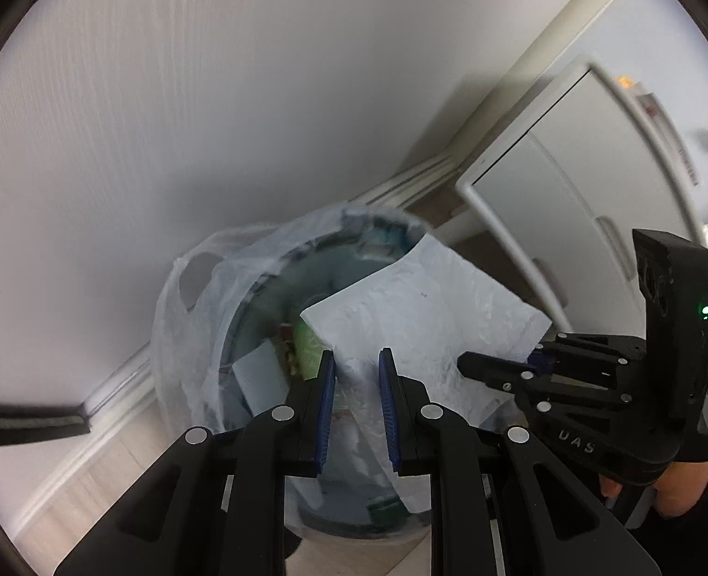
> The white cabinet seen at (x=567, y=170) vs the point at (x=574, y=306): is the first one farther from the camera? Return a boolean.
false
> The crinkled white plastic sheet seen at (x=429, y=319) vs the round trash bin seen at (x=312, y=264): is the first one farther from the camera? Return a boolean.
false
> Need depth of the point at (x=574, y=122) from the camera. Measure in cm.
The camera is 20cm from the point at (x=574, y=122).
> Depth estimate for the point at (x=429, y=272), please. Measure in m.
The point at (x=429, y=272) sits about 0.19m away.
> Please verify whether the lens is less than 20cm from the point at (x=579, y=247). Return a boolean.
false
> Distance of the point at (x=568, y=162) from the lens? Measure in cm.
23cm.
